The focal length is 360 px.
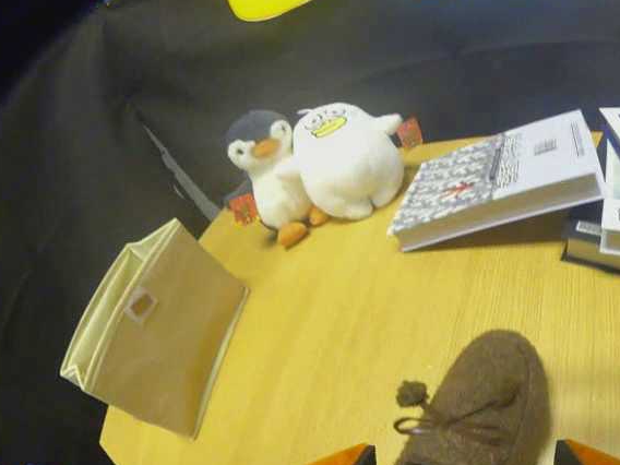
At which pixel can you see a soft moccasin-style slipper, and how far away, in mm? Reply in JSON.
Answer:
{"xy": [462, 454], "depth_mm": 166}

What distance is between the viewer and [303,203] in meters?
0.56

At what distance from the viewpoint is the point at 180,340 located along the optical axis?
0.43 metres

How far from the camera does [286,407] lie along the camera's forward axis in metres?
0.35

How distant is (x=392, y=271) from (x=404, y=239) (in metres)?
0.04

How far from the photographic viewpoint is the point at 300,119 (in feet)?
1.78

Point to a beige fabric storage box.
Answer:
(156, 329)

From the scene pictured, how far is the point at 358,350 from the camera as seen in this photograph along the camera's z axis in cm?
35.3

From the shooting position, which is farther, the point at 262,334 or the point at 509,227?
the point at 262,334

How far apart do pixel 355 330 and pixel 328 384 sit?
7.5cm

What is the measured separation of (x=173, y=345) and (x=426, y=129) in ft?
2.09

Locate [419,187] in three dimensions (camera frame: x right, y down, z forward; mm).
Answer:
(140, -71, 458)

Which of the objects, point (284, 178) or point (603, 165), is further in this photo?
point (284, 178)

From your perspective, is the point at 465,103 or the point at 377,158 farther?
the point at 465,103

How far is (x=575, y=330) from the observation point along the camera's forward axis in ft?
0.75

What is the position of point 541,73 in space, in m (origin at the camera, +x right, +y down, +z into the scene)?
(0.349, -0.352, 0.485)

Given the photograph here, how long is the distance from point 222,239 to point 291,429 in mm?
532

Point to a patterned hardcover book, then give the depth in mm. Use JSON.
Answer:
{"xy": [500, 181], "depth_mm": 326}

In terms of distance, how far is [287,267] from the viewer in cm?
54.4

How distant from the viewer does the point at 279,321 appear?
1.518 ft
